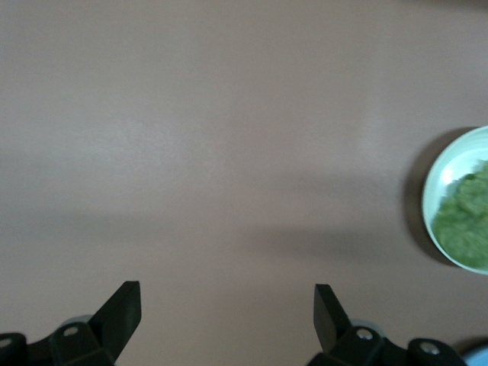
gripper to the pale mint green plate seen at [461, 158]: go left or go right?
Right.
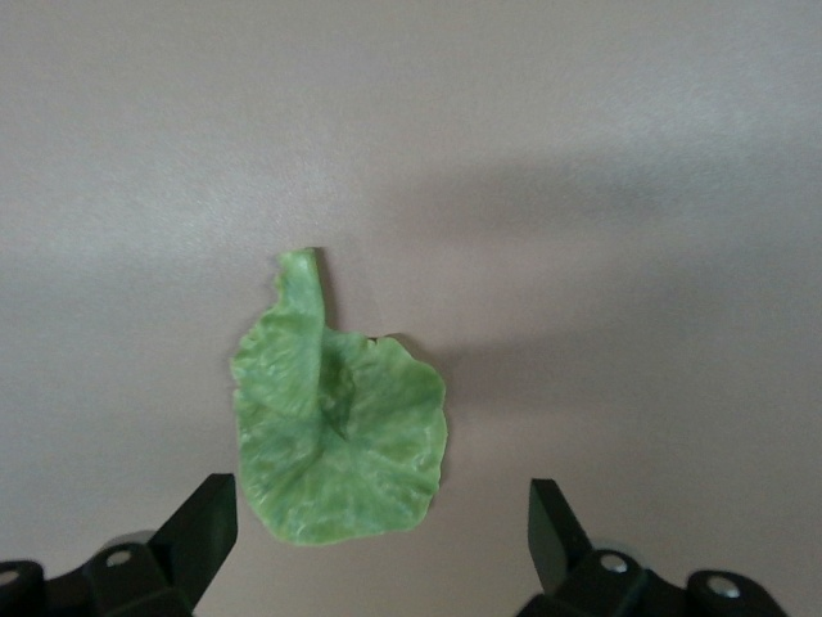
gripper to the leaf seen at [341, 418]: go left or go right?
Left.
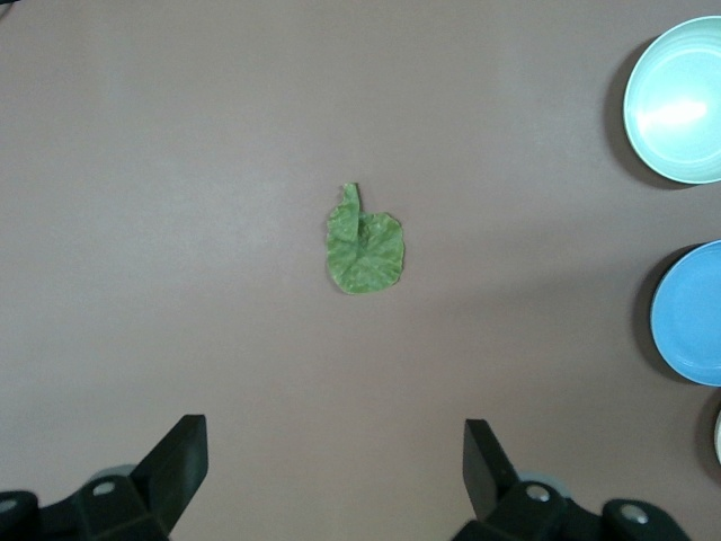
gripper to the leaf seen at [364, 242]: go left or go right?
Right.
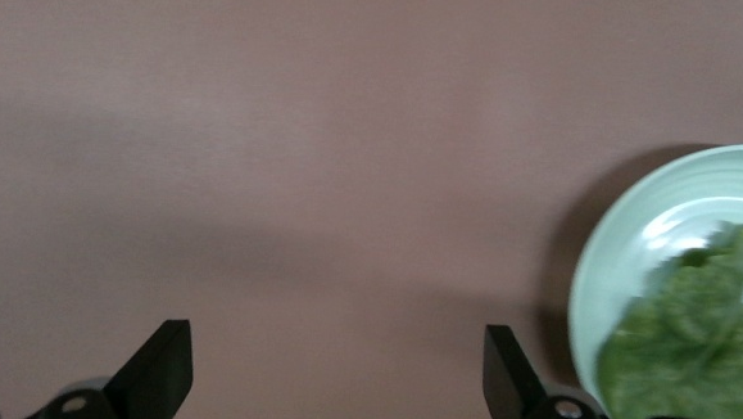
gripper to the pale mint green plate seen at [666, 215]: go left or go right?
Right.
